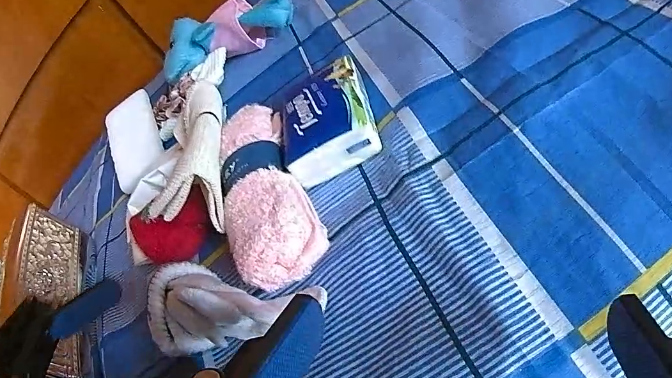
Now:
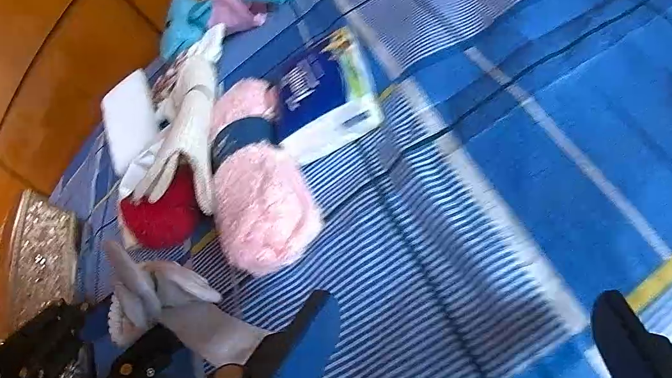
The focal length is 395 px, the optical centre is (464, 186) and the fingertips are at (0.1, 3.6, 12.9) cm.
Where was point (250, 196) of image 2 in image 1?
[263, 217]
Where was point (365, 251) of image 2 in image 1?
[369, 268]
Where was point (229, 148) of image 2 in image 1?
[239, 171]
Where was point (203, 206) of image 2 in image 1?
[216, 226]
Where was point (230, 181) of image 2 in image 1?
[242, 204]
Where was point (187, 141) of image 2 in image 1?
[202, 166]
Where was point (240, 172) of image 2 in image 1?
[252, 195]
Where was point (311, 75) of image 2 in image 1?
[315, 102]
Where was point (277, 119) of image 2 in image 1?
[284, 144]
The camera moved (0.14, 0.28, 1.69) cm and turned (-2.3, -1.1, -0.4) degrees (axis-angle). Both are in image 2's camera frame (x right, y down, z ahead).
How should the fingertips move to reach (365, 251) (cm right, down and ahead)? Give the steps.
Same point in image 1: (369, 268)
Lens distortion: small
With the camera's turn undone = (369, 268) rotated by (2.3, 1.1, 0.4) degrees = (377, 251)
Disparity in x = 377 - 365 = 12 px
Pixels from centre = 377 - 464 = -87 px
Depth = (focal length · move right - pixels from centre · move ahead) / disparity = (395 · 0.14 - (-87) · 1.69) / 12 = (55.3 - (-147.03)) / 12 = 202.33 / 12 = 16.9 cm
Right of the camera ≈ -4.3 cm
Down from the camera ≈ 2.9 cm
From the fingertips = (right, down, depth) - fingertips = (-4.3, 2.9, 16.9) - (0.1, 3.6, 12.9) = (-4.4, -0.7, 4.0) cm
If I closed now, would that point be between the fingertips? no
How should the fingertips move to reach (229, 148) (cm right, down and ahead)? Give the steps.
Same point in image 1: (239, 171)
Lens distortion: too large to triangulate
Depth ≈ 17.5 cm
Right of the camera ≈ -12.0 cm
Down from the camera ≈ -1.9 cm
From the fingertips = (right, down, depth) - fingertips = (-12.0, -1.9, 17.5) - (0.1, 3.6, 12.9) = (-12.1, -5.5, 4.6) cm
If I closed now, would that point be between the fingertips? no
